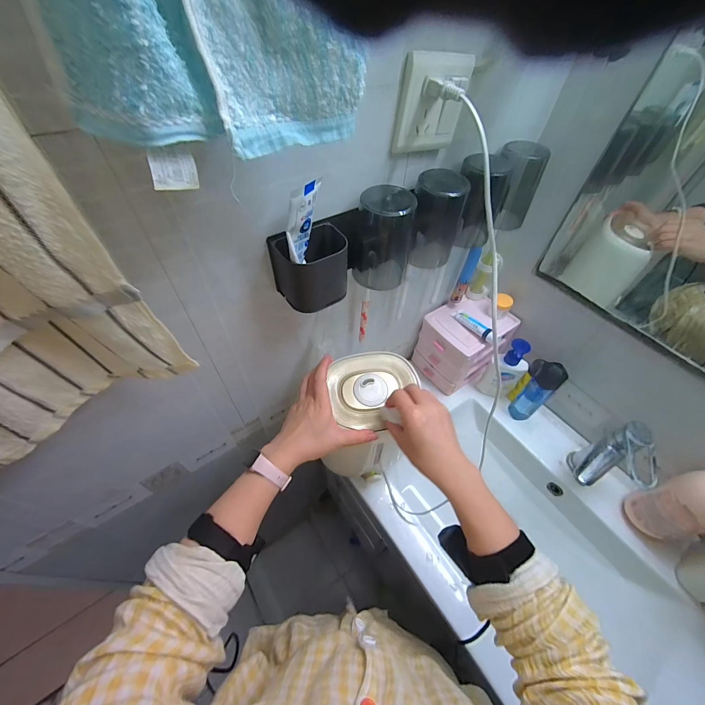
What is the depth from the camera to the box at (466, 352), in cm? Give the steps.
Edge pixels: (511, 313), (437, 388)
Real size across the view ≈ 24.7 cm
Size in pixels = √((511 − 437)² + (388 − 313)²) = 105 px
Focal length ≈ 310 px
Depth = focal length × real size / size in pixels = 310 × 24.7 / 105 = 72.9 cm
